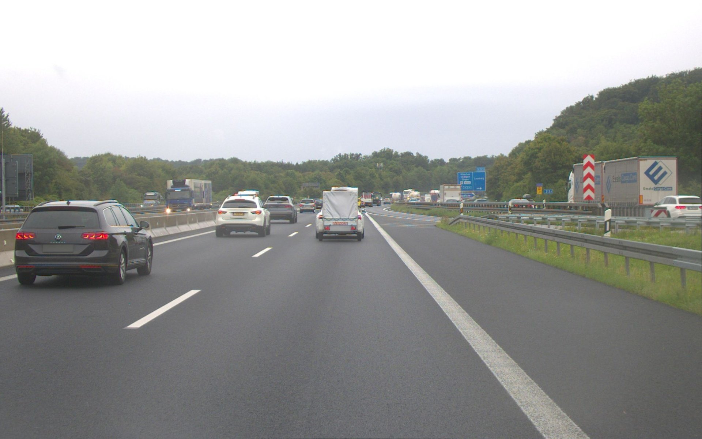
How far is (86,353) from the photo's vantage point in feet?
39.9

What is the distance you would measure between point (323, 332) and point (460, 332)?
5.13ft

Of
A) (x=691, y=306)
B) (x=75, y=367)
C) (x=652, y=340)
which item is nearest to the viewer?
(x=75, y=367)

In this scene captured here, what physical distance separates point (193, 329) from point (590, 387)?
5639 mm

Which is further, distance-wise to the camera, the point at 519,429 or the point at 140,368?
the point at 140,368

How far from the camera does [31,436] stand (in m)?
7.97

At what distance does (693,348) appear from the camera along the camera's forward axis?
12881mm

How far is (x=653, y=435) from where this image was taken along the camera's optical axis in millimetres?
8256

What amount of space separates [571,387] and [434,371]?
1386 millimetres

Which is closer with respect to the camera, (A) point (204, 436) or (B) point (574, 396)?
(A) point (204, 436)

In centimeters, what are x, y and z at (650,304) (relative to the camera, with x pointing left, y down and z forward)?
(-438, 129, 1821)

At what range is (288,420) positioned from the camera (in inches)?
341

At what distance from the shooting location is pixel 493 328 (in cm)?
1477

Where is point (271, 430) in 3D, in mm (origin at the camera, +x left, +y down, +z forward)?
(515, 1413, 8297)

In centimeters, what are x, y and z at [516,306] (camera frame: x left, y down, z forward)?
(-241, 130, 1796)

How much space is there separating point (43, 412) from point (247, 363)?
9.80 feet

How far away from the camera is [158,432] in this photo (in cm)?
809

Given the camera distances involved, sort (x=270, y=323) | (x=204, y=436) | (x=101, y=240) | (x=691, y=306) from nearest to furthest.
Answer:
(x=204, y=436) → (x=270, y=323) → (x=691, y=306) → (x=101, y=240)

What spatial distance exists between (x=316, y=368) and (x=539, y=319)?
212 inches

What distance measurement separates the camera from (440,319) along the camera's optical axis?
15867 millimetres

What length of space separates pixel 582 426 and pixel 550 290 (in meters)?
12.5

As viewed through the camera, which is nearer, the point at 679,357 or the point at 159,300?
the point at 679,357

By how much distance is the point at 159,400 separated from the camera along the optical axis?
941 cm
